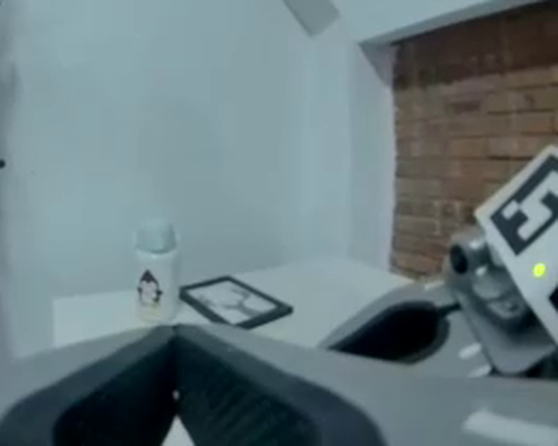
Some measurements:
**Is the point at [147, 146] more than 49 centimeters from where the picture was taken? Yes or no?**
Yes.

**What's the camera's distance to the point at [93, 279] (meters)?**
0.677

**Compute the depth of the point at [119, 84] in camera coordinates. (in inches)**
25.0

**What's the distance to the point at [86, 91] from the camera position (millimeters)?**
590

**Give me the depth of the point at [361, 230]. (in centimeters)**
102.2

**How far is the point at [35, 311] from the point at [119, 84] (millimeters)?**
582

